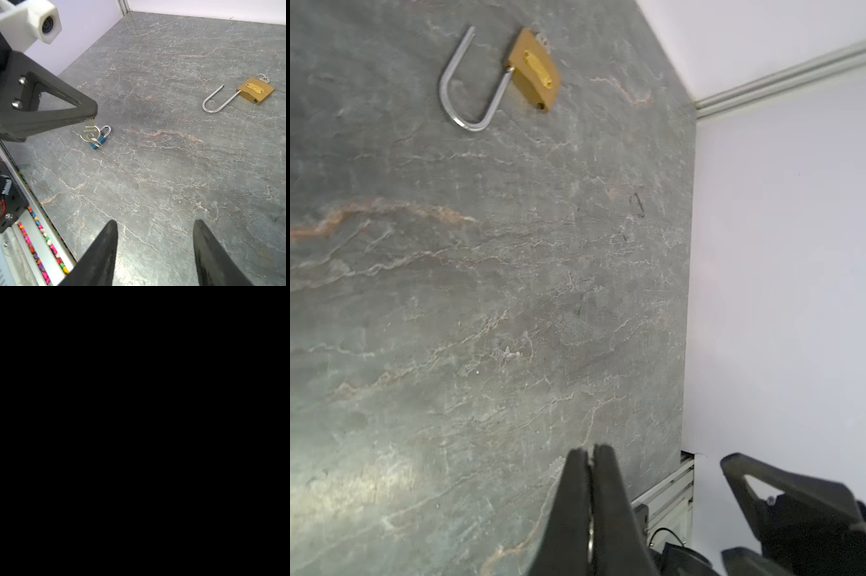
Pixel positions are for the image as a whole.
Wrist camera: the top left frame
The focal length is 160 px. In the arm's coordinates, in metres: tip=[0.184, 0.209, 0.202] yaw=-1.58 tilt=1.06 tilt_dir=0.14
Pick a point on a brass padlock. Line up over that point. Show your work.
Brass padlock: pixel (255, 89)
Spot straight below the gripper: (184, 241)
Offset right in the picture ≈ 0.178 m
Offset up in the picture ≈ 0.254 m
Picture right, in the arm's axes = (cos(yaw), sin(yaw)) = (cos(-1.58), sin(-1.58)) = (-0.009, -1.000)
Picture up, in the arm's axes = (-sin(yaw), cos(yaw)) = (1.000, -0.009)
Move = offset right × picture right + offset up × picture up = 0.178 × (-0.009, -1.000) + 0.254 × (1.000, -0.009) = (0.252, -0.180) m
Target = tip + move = (0.184, 0.209) + (0.252, -0.180) = (0.436, 0.029) m
Distance to move = √(0.252² + (-0.180)²) = 0.310 m
Lined up already (within 0.02 m)? 0.310 ≥ 0.02, so no
